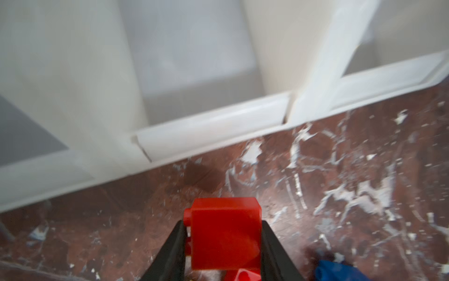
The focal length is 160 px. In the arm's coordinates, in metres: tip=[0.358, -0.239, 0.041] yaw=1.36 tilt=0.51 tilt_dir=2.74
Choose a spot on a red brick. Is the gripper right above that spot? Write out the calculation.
Red brick: at (226, 243)
Going straight down, the gripper lands at: (222, 231)
Error right in the image: about 0.001 m
Error up in the image: about -0.002 m
Image right, in the arm's axes = (cos(yaw), sin(yaw)) = (cos(1.36), sin(1.36)) = (0.209, 0.978)
Image up, in the arm's axes = (-sin(yaw), cos(yaw)) = (-0.978, 0.209)
Move = error right * image right + error up * image up = 0.001 * (0.209, 0.978) + (-0.002) * (-0.978, 0.209) = (0.002, 0.001) m
Target = tip + move = (0.358, -0.239) + (0.002, 0.001) = (0.360, -0.238) m
Length of the move = sqrt(0.002^2 + 0.001^2) = 0.002 m
Lined up (within 0.02 m)? 0.002 < 0.02, so yes
